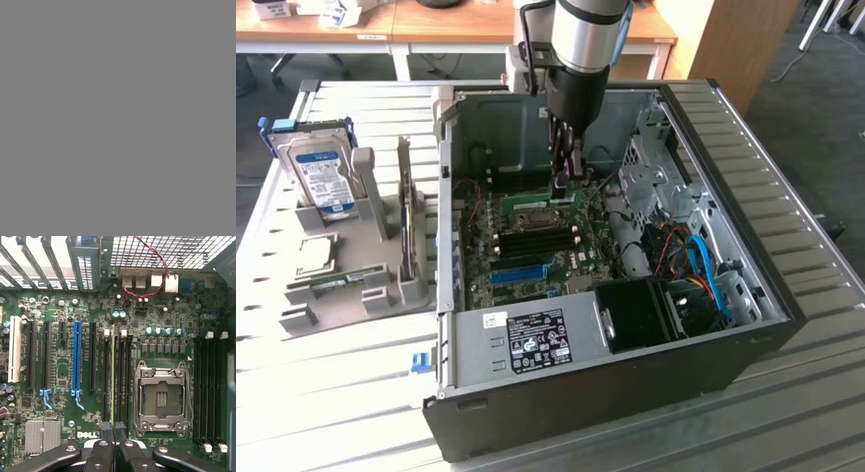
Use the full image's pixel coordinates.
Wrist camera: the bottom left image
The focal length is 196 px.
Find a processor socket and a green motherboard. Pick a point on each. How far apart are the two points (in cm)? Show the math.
Processor socket: at (162, 397), depth ≈ 26.4 cm
Green motherboard: at (58, 378), depth ≈ 26.4 cm
Gap across the image ≈ 14.3 cm
Depth gap = 26.4 − 26.4 = 0.0 cm
Total distance = √(gap across the image² + depth gap²) = √(14.3² + 0.0²) = 14.3 cm
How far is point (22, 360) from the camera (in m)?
0.26
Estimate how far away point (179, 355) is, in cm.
26.9
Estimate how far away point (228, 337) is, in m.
0.27
